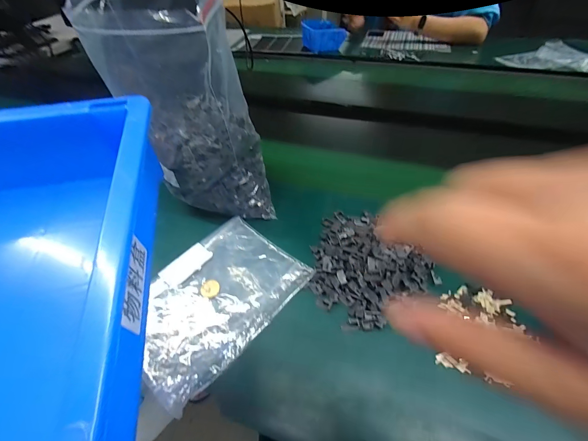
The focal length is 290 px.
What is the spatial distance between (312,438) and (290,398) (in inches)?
1.63

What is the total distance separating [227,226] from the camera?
46.6cm

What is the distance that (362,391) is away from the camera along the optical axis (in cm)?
30.8

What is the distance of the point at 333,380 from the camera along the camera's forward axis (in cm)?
31.7

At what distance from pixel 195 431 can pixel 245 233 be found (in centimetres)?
78.5

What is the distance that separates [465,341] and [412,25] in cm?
121.3

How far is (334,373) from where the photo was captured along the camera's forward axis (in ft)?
1.049

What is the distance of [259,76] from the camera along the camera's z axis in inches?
37.22

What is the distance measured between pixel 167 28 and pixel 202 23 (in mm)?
31

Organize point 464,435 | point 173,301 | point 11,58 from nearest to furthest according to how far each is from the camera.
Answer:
point 464,435 < point 173,301 < point 11,58

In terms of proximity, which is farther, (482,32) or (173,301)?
(482,32)

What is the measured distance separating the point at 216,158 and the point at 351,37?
110.4 cm

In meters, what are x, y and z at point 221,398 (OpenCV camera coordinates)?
(-0.079, 0.193, 0.316)

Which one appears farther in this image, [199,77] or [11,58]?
[11,58]

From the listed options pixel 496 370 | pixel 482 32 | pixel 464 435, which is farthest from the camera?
pixel 482 32

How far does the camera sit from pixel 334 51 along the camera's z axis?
3.343ft

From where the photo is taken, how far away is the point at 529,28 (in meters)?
1.885

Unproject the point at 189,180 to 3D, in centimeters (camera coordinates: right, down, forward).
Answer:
(-15.0, -5.8, 41.7)

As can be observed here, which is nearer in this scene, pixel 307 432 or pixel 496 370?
pixel 496 370

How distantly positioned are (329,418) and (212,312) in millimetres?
182

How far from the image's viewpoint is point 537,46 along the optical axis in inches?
34.03

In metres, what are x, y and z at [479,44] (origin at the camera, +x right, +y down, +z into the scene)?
(0.643, -0.609, 1.006)

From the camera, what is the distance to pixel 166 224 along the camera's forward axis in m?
0.533
